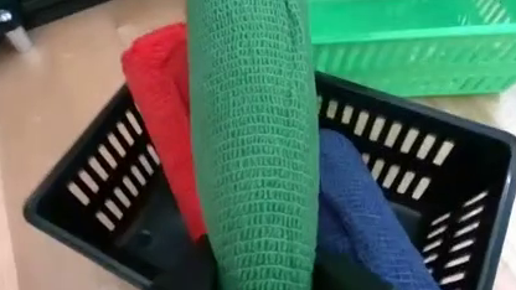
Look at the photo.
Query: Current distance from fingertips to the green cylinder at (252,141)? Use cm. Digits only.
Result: 3.5
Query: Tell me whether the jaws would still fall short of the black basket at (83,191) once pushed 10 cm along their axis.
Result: no
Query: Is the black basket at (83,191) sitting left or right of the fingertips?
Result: left
